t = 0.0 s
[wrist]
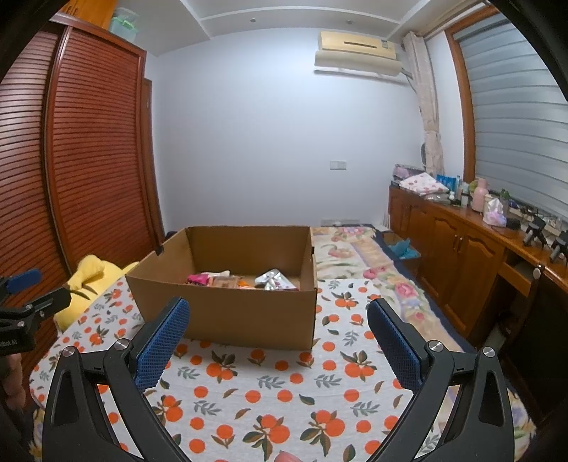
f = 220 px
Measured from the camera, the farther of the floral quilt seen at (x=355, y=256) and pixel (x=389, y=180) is pixel (x=389, y=180).
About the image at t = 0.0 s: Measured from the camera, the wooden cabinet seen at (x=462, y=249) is 101 centimetres away.
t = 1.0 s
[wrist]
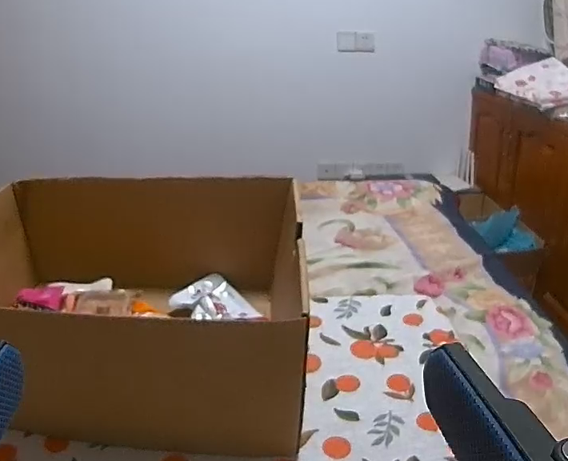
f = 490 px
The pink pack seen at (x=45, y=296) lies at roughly 43 centimetres from the camera.
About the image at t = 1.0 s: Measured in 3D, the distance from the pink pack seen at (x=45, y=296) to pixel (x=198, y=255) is 16 centimetres.
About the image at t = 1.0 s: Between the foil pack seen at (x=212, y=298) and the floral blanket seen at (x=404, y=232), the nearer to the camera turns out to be the foil pack.
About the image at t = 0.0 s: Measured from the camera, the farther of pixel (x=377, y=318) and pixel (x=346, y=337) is pixel (x=346, y=337).
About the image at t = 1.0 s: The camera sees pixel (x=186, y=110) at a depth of 212 centimetres.
